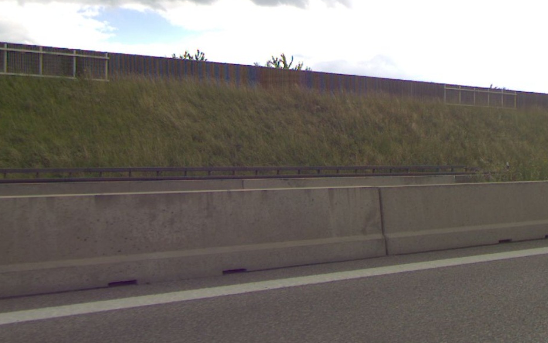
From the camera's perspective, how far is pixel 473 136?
4833cm

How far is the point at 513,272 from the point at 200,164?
22.1 metres

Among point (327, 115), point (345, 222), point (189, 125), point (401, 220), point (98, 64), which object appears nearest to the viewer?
point (345, 222)

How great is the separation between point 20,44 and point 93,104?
20.4 ft

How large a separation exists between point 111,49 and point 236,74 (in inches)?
374

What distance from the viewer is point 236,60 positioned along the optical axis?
42670mm

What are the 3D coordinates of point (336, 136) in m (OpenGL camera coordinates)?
(4.27, 2.32, -40.00)

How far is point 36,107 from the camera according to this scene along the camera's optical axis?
1247 inches

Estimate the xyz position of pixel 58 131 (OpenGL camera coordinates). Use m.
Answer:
(-11.60, 2.04, -30.65)

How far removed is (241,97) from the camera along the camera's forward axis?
4033 centimetres

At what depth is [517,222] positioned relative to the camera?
9.35m

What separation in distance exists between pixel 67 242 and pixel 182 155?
2656 cm

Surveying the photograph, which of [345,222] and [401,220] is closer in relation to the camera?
[345,222]

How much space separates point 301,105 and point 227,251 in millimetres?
36582

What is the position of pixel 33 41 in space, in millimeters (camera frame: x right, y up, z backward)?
(-14967, 7724, -35061)

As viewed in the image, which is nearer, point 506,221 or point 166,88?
point 506,221

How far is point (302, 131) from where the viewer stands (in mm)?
38750

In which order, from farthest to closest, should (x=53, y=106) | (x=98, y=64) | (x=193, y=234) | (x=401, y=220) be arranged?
(x=98, y=64), (x=53, y=106), (x=401, y=220), (x=193, y=234)

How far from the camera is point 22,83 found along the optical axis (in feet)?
108

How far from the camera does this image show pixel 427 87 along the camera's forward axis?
2108 inches

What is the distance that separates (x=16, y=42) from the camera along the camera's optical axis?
34.6m

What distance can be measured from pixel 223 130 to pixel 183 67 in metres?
7.47

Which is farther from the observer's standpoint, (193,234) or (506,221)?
(506,221)
